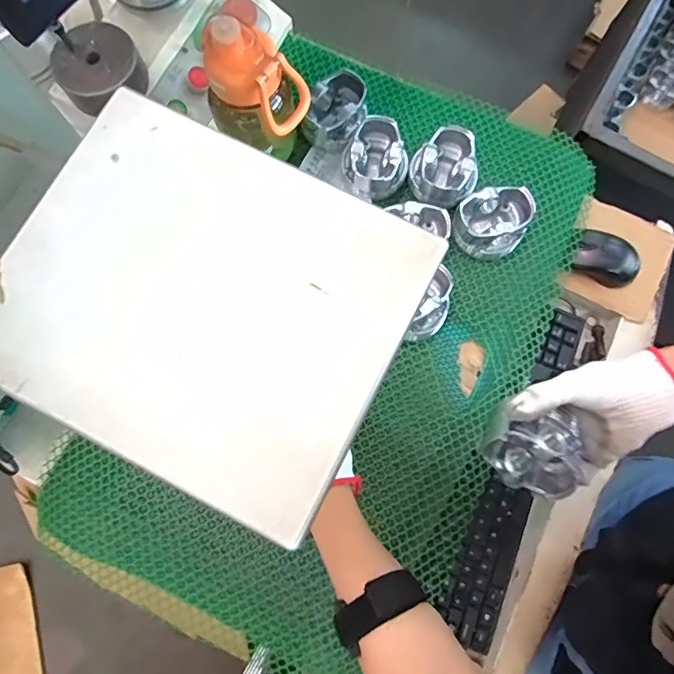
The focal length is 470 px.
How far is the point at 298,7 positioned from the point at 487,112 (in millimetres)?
1213

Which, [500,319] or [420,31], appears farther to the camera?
[420,31]

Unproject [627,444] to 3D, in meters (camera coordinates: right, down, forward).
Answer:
(0.246, 0.091, 0.402)

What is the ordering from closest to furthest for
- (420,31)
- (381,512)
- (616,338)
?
(381,512), (616,338), (420,31)

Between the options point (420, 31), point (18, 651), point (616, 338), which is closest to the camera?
point (616, 338)

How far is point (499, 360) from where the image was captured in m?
0.54

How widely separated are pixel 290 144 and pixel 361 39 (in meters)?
1.23

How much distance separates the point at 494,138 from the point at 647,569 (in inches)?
19.15

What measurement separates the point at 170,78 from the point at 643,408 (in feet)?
1.96

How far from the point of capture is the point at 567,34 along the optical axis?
1.54 metres

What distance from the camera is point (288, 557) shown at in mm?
486

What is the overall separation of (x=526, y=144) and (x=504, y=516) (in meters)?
0.46

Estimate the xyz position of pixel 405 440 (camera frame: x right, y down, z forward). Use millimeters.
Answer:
(74, 111, 509)

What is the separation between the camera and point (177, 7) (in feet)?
1.88

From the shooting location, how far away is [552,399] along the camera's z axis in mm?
380

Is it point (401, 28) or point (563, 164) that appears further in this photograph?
point (401, 28)

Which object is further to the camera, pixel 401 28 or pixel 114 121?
pixel 401 28

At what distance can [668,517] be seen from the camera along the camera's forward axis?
40.3 cm

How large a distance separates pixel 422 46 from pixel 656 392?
150.6 centimetres

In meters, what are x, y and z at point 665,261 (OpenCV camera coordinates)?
(0.430, -0.099, 0.620)

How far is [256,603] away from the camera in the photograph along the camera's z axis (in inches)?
18.81

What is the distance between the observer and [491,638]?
55.0 cm

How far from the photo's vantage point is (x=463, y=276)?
55.4 cm
